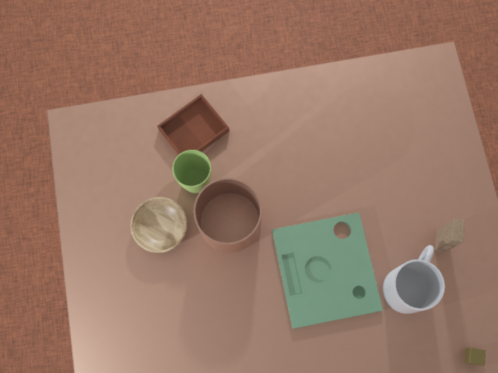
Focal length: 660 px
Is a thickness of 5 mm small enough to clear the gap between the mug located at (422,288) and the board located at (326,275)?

yes

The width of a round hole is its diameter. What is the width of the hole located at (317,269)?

46 mm

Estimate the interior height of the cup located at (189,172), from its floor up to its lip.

84 mm

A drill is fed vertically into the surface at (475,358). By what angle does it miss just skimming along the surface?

90°

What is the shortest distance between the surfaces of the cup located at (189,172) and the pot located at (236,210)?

9 mm

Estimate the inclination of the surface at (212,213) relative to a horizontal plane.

0°

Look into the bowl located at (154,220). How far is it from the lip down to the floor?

26 mm

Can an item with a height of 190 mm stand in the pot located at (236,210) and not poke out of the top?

no

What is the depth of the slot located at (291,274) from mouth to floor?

4 mm

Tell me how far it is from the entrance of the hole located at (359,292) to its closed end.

9 mm

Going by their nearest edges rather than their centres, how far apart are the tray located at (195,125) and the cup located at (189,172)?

13 mm

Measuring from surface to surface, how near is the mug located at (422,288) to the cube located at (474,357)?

97 mm

